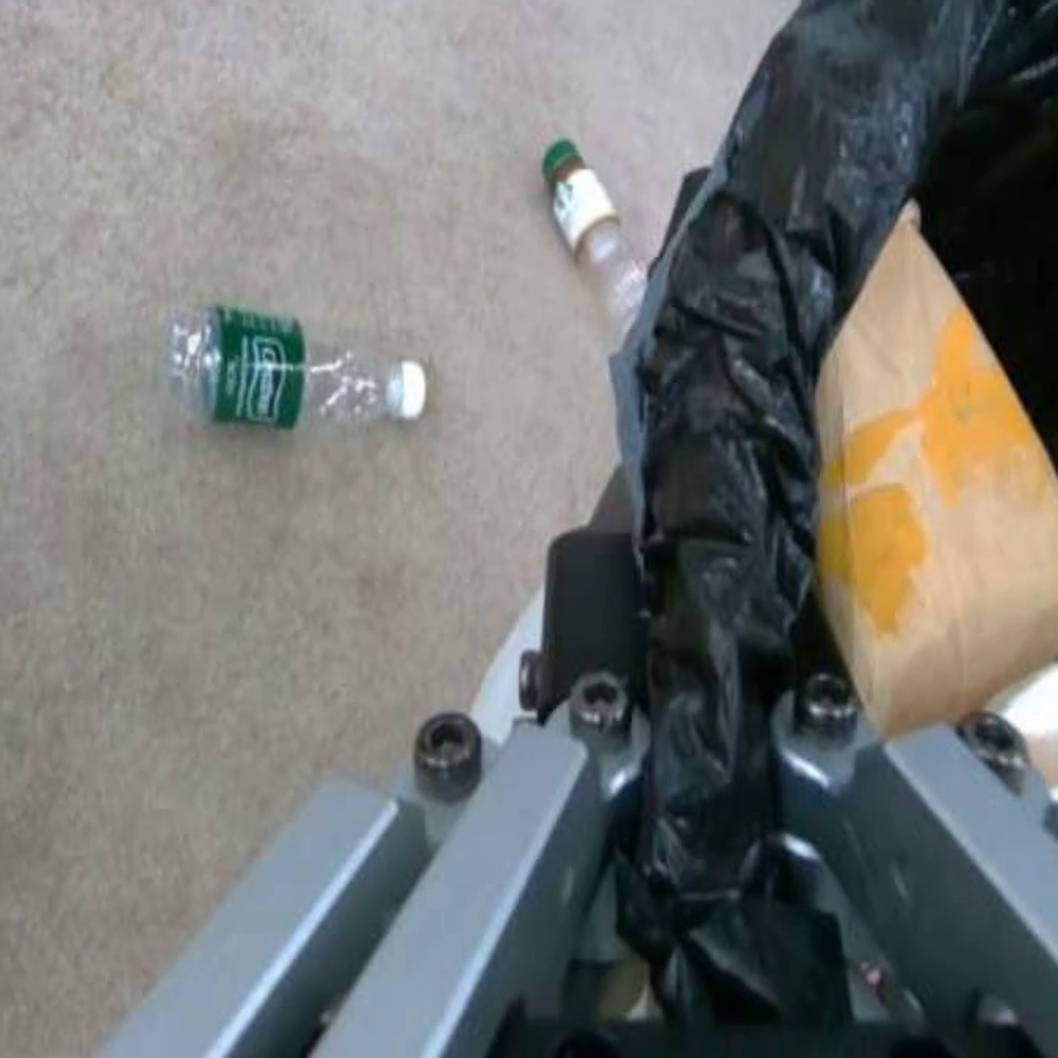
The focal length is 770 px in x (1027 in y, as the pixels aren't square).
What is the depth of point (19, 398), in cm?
47.7
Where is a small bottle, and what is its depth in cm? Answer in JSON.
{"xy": [242, 365], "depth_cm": 49.1}
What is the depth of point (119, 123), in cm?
59.3
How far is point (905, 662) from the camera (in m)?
0.126
